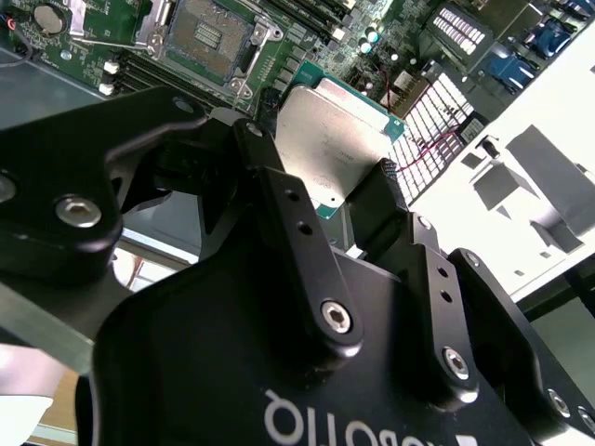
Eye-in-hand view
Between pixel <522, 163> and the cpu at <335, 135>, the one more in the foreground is the cpu at <335, 135>.
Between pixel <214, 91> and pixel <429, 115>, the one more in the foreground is pixel <429, 115>.
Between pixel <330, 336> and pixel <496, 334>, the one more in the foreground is pixel <330, 336>.
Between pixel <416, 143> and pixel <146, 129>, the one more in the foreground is pixel <146, 129>.
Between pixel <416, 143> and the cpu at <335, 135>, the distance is 136 mm.
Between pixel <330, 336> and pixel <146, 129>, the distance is 66 mm.
